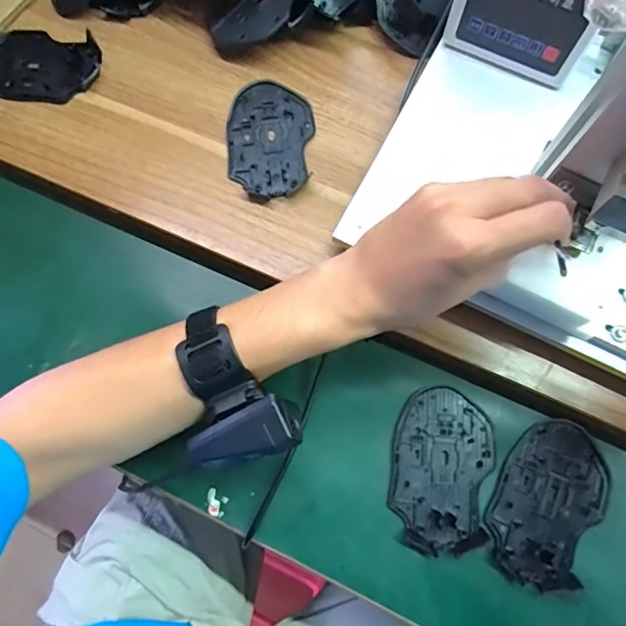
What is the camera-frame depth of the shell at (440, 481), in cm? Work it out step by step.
Edge pixels: (448, 386), (435, 556)
True size parallel to the image plane ≈ 12.8 cm
Size in the image = sqrt((448 - 435)^2 + (556 - 386)^2) = 170 px
Focal length ≈ 470 px
Depth = focal length * true size / size in the image = 470 * 12.8 / 170 = 35.4 cm
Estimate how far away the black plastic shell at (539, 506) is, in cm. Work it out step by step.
Edge pixels: (572, 422), (519, 584)
True size parallel to the image plane ≈ 12.6 cm
Size in the image = sqrt((572 - 519)^2 + (584 - 422)^2) = 170 px
Depth = focal length * true size / size in the image = 470 * 12.6 / 170 = 34.8 cm
